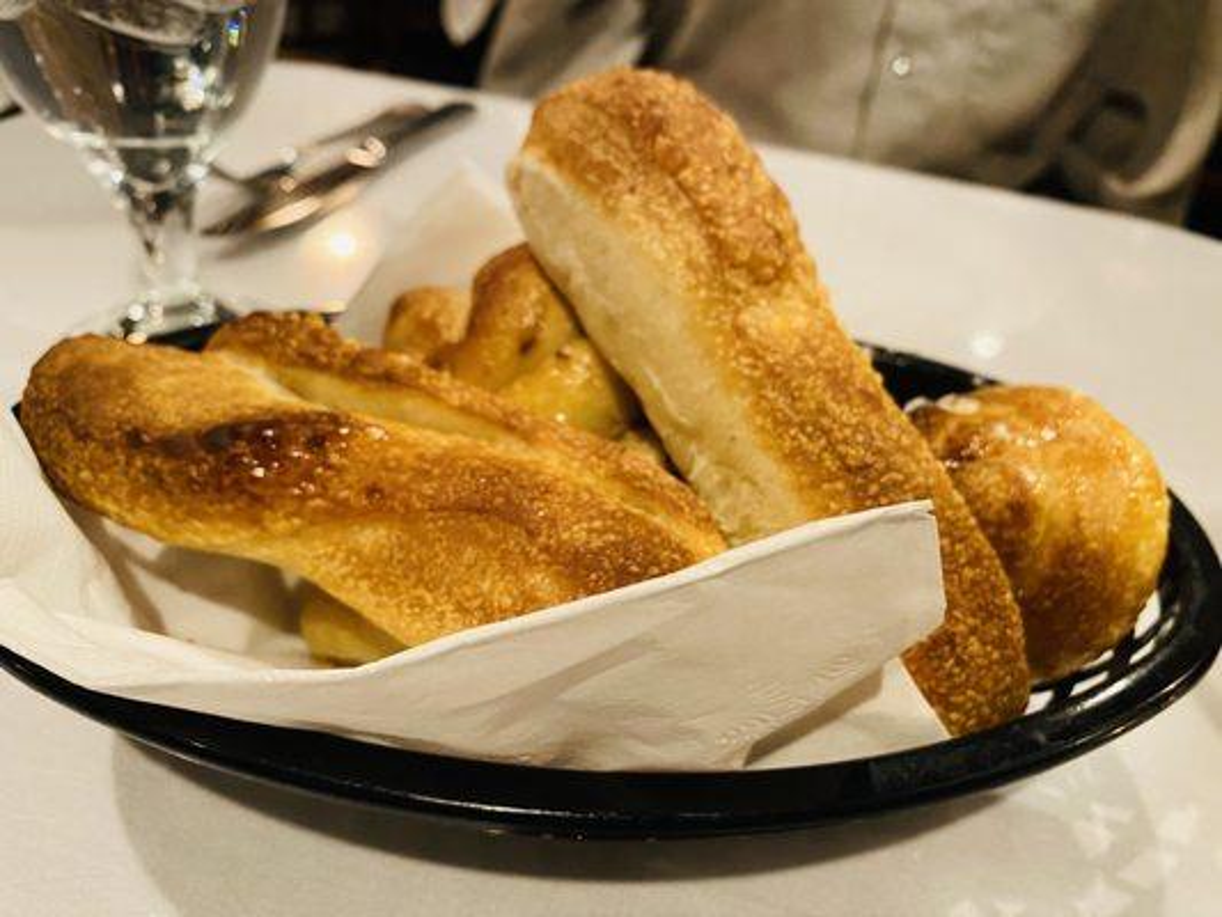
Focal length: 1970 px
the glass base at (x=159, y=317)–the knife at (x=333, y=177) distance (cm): 13.2
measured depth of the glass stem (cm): 63.8
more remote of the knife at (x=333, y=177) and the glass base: knife
